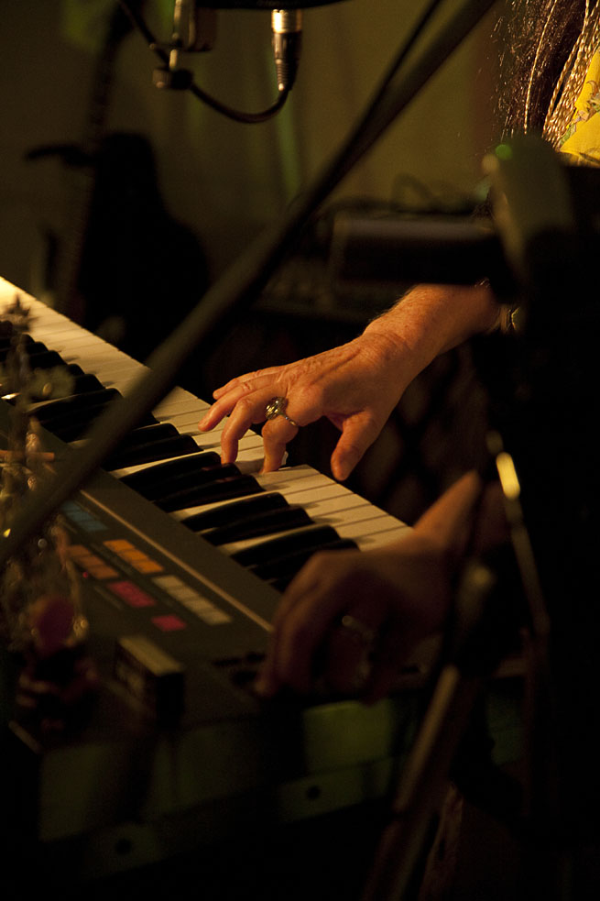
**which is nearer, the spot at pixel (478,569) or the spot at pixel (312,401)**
The spot at pixel (478,569).

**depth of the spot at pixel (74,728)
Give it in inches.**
~28.6 inches.

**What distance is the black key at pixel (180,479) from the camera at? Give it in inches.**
~40.8 inches.

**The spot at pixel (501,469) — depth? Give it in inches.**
~25.7 inches.

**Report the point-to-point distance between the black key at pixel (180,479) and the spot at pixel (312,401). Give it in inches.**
~4.2 inches.

